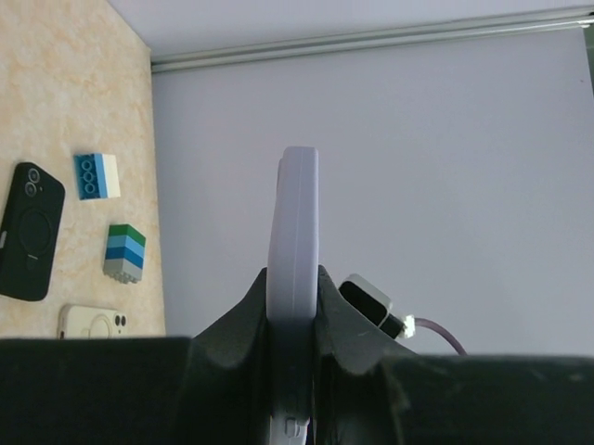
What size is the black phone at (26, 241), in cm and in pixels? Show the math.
Actual size: about 15.2 cm
Edges: (15, 297), (42, 168)
Size in the image = sqrt((42 - 15)^2 + (297 - 168)^2) = 132 px
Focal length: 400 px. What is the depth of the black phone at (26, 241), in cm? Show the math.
Depth = focal length * actual size / size in the image = 400 * 15.2 / 132 = 46.1 cm
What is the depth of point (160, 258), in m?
0.81
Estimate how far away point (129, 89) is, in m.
0.74
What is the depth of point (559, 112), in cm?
83.8
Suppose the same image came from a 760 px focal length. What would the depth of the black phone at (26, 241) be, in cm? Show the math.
Depth = focal length * actual size / size in the image = 760 * 15.2 / 132 = 87.5 cm
